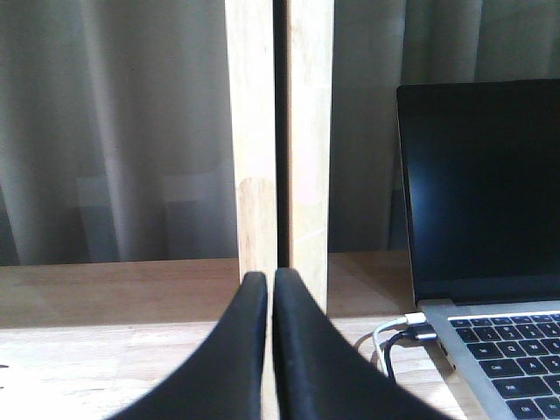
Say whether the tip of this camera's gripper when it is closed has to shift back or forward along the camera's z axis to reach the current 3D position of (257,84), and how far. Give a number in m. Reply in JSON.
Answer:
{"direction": "forward", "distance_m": 0.059}

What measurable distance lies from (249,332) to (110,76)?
20.52 inches

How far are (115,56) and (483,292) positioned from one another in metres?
0.485

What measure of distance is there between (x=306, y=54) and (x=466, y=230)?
31.8 centimetres

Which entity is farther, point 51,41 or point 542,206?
point 51,41

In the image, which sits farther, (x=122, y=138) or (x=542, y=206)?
(x=122, y=138)

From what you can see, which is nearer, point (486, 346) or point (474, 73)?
point (486, 346)

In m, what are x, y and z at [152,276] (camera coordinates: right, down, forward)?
(-0.136, 0.099, 0.503)

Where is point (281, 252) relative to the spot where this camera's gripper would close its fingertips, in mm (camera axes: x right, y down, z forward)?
(6, 3, 110)

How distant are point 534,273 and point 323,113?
1.154ft

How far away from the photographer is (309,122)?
187 millimetres

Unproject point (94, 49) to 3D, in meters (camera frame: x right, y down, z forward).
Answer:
(-0.212, -0.171, 0.526)

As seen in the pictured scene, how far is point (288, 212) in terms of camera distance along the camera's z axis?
0.699 feet

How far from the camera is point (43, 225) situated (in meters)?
0.583

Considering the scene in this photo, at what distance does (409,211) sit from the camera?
0.427 meters

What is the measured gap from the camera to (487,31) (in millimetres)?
530

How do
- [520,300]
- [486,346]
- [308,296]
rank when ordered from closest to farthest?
[308,296] < [486,346] < [520,300]

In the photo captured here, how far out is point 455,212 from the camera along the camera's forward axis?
0.428m

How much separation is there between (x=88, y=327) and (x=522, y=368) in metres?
0.374

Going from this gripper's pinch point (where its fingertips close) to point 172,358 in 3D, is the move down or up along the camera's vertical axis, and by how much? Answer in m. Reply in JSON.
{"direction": "down", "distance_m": 0.112}

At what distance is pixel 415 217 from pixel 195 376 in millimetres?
388

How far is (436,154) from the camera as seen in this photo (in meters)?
0.434

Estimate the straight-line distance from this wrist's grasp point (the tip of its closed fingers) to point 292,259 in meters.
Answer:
0.089

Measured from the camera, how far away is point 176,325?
412 millimetres

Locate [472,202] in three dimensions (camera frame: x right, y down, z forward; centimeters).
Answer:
(19.8, 1.1, 43.0)

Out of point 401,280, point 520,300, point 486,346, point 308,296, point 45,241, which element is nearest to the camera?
point 308,296

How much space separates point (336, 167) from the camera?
56.6 cm
